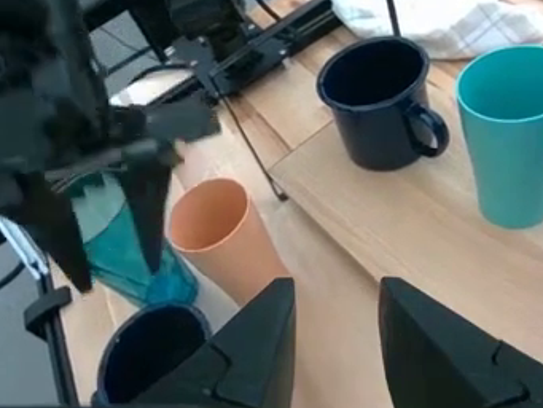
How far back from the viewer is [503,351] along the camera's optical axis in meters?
0.071

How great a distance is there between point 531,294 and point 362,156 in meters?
0.197

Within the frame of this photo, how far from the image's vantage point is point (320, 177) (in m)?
0.535

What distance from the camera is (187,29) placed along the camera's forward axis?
68.2 cm

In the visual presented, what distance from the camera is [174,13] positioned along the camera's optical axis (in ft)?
2.176

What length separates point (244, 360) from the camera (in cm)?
6.9

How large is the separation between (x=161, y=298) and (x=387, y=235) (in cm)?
23.2

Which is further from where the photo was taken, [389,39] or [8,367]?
[8,367]

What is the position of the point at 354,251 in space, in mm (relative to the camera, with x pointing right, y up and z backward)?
(75, -43, -464)

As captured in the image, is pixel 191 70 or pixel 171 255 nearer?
pixel 171 255

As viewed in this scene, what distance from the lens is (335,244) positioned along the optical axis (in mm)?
522

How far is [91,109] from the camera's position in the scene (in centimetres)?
30.0

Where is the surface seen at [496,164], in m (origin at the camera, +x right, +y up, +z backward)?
(0.161, 0.028, -0.362)

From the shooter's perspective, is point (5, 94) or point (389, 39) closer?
point (5, 94)

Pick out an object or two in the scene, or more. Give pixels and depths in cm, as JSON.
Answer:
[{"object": "teal tumbler", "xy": [117, 239], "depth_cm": 44.6}]

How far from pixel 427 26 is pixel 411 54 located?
0.179 meters

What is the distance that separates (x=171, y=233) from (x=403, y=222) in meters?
0.205

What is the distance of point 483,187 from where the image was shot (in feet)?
1.310
